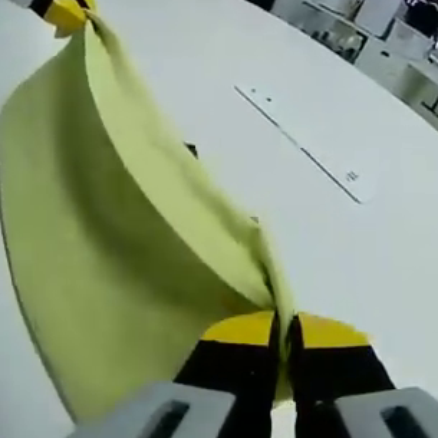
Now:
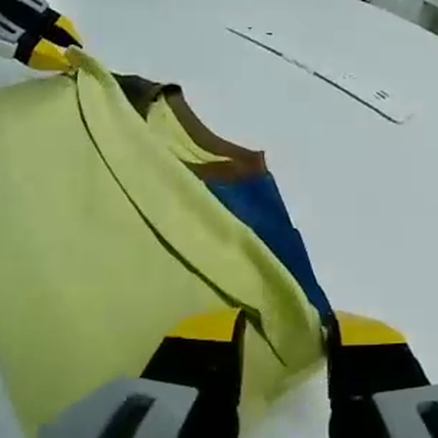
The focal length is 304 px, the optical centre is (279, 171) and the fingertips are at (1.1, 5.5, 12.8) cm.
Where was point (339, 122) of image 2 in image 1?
[315, 199]
